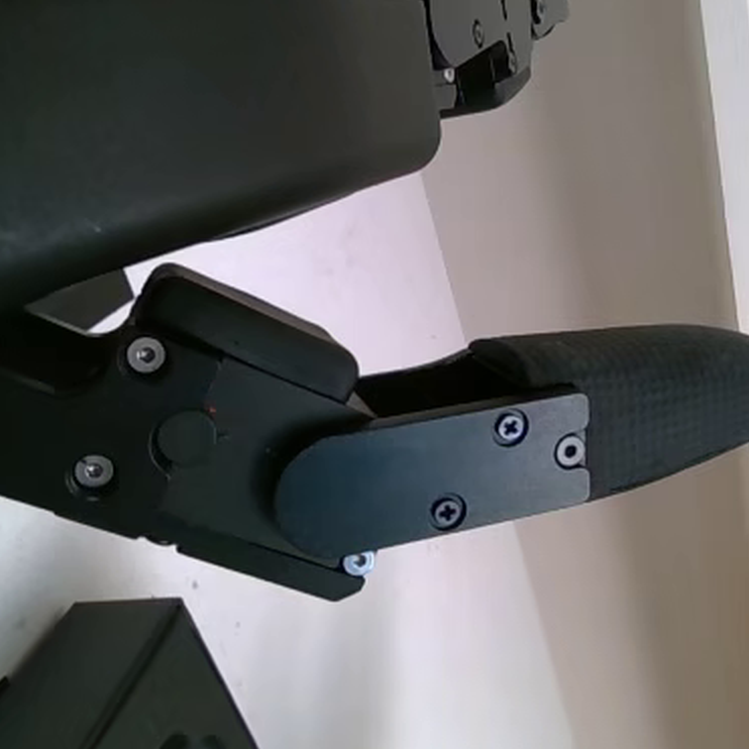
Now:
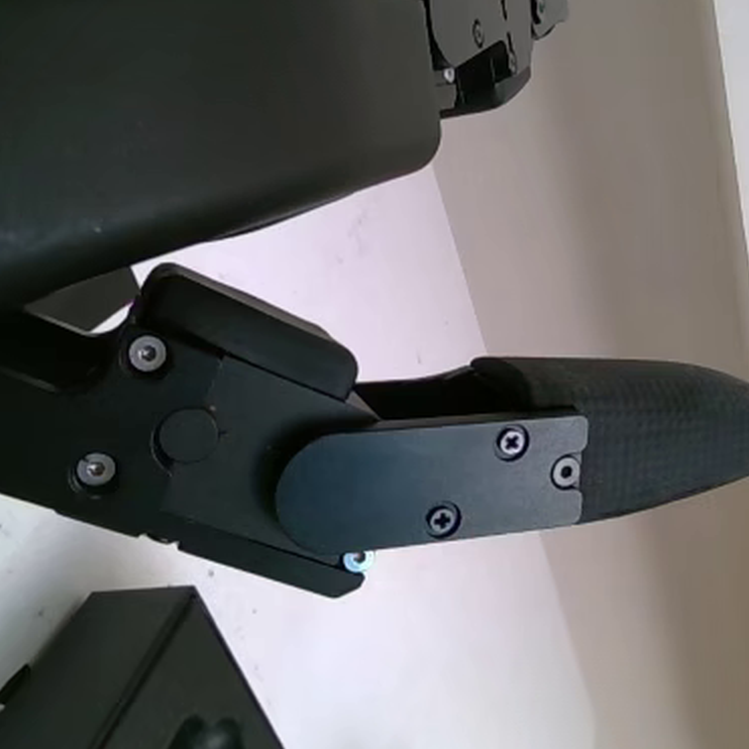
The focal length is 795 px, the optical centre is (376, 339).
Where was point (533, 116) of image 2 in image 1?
[523, 127]
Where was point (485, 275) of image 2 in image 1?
[472, 290]
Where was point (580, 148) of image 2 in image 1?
[569, 165]
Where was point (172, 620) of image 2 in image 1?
[158, 632]
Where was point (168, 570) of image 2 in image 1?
[153, 582]
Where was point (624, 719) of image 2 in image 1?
[603, 739]
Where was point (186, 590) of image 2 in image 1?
[172, 602]
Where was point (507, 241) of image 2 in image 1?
[495, 256]
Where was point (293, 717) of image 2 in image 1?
[275, 734]
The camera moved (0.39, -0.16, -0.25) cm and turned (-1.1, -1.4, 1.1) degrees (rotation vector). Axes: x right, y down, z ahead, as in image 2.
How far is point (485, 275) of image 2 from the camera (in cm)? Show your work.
In image 1: (472, 290)
Lens distortion: small
Without the rotation = (472, 290) rotated by (1.1, 1.4, -1.1) degrees = (491, 272)
Parallax in x = 491 - 485 = 6 px, too small to triangulate
Estimated depth ≈ 55.2 cm
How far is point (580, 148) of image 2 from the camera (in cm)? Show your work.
In image 1: (569, 165)
Lens distortion: small
Without the rotation = (569, 165) rotated by (1.1, 1.4, -1.1) degrees = (587, 144)
Parallax in x = 587 - 580 = 7 px, too small to triangulate
Estimated depth ≈ 48.3 cm
